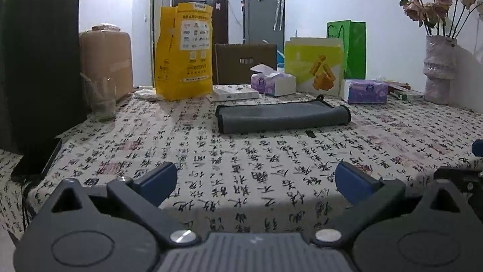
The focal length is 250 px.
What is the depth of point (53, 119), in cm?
41.5
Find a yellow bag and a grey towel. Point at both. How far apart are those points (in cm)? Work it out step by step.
Yellow bag: at (184, 51), depth ≈ 72.9 cm
Grey towel: at (282, 118), depth ≈ 50.6 cm
Offset across the image ≈ 33.3 cm
Depth offset = 72.9 − 50.6 = 22.3 cm
Total distance = √(offset across the image² + depth offset²) = √(33.3² + 22.3²) = 40.1 cm
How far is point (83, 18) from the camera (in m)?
2.461
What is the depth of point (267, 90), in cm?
82.0
